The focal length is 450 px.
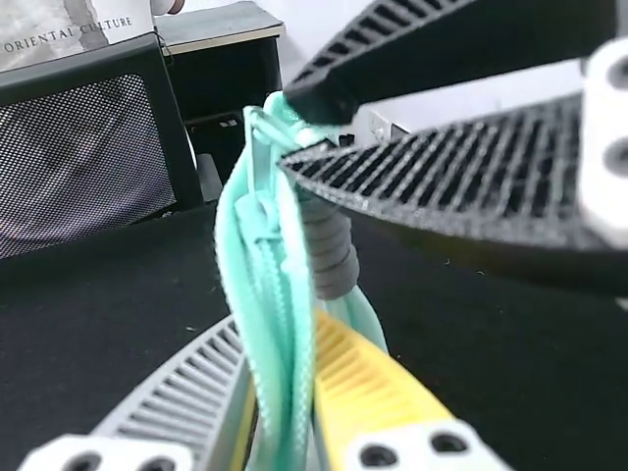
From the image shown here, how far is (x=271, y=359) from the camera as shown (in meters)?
0.094

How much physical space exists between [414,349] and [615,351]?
12.5 centimetres

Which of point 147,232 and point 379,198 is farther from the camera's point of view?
point 147,232

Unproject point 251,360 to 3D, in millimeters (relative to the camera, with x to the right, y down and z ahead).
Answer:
(-11, 27, 93)

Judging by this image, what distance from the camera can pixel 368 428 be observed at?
8.0cm

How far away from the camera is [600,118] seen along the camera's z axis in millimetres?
51

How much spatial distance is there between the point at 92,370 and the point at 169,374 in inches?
10.18

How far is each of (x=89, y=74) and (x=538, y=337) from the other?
560mm

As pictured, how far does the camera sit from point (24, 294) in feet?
1.237

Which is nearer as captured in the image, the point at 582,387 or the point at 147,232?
the point at 582,387

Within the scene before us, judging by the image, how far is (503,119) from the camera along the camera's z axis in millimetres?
62

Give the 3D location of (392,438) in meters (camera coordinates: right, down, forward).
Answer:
(0.015, 0.034, 0.074)

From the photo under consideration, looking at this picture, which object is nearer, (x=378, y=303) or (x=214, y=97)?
(x=378, y=303)

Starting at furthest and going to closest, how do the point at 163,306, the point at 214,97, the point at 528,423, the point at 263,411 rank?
the point at 214,97 → the point at 163,306 → the point at 528,423 → the point at 263,411

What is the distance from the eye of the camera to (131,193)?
68.3cm

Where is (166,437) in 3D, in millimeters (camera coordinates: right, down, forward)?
(-24, 36, 79)

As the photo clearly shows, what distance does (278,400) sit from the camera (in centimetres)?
9.3

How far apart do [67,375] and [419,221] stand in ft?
1.063

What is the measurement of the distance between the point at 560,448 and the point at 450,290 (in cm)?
12.0

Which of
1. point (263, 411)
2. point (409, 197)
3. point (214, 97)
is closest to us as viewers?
point (409, 197)

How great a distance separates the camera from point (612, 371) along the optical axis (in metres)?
0.275

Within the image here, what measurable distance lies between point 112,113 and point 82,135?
1.94 inches

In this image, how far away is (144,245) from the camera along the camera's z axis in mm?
410
